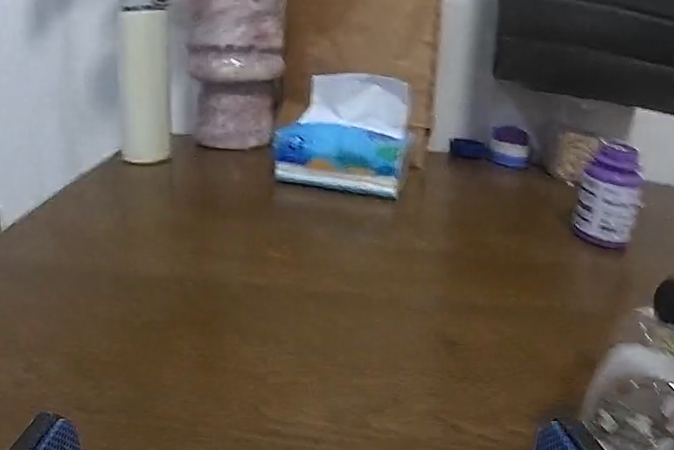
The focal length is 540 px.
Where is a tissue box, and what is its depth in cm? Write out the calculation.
Position in the image: (350, 140)
Endpoints: (292, 122), (410, 141)
Span in pixels = sqrt((410 - 292)^2 + (141 - 122)^2) = 120 px
Actual span ≈ 13.0 cm
Distance = focal length * actual span / span in pixels = 540 * 13.0 / 120 = 58.5 cm
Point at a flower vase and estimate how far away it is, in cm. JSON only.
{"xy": [239, 10], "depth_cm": 60.8}
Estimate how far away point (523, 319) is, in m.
0.349
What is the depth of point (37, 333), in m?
0.303
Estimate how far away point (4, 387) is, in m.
0.256
